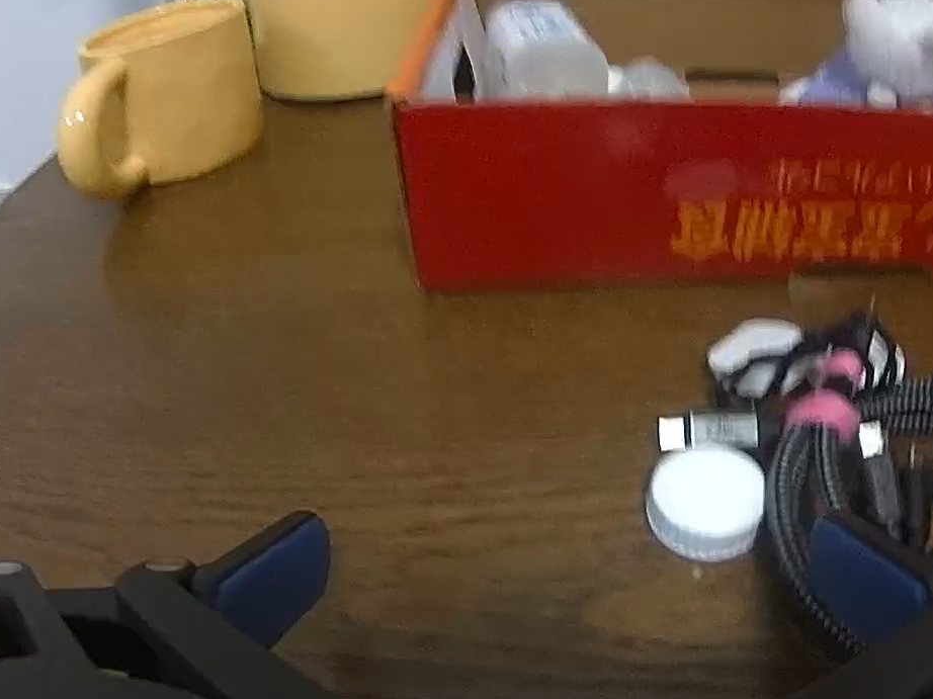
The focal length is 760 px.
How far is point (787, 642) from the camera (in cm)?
15.5
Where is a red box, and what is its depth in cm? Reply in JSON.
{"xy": [718, 183], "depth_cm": 23.6}
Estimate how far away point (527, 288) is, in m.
0.26
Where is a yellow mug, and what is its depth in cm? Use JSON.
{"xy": [162, 101], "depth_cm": 32.2}
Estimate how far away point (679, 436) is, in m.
0.20
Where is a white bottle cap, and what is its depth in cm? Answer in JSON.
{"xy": [707, 494], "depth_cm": 17.5}
